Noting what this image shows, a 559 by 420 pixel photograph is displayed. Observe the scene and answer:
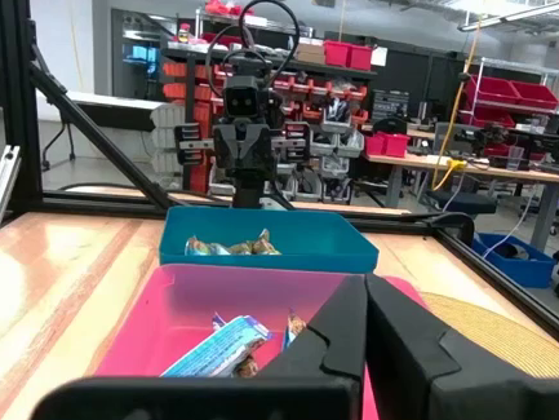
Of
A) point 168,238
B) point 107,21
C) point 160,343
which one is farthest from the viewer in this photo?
point 107,21

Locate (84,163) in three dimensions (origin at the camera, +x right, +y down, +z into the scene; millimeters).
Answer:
(-1588, -380, 3600)

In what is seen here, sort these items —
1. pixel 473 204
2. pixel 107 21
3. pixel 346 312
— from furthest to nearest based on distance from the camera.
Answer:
pixel 107 21 → pixel 473 204 → pixel 346 312

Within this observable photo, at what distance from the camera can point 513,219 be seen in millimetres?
3360

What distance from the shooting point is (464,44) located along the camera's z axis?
441.4 centimetres

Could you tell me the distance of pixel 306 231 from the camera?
24.49 inches

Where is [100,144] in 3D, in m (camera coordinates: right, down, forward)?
(-0.284, -0.105, 0.698)

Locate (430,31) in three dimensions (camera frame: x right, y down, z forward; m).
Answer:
(1.643, -1.933, 4.394)

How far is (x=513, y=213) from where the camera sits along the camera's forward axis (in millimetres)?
3434

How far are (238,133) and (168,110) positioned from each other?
7.062 feet

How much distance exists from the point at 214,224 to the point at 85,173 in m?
3.257

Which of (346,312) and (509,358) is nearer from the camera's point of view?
(346,312)

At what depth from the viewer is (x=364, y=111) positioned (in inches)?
87.98

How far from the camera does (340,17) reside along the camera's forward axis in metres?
4.406

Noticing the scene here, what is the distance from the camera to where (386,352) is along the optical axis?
0.076 m

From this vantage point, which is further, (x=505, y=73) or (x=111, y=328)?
(x=505, y=73)

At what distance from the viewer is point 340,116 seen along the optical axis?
7.039ft

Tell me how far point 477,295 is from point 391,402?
0.540m

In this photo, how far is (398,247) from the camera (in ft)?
2.277

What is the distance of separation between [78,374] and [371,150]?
2.074m

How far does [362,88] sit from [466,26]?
120.35 inches

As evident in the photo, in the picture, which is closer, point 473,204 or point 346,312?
point 346,312

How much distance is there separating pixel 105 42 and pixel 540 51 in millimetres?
4606
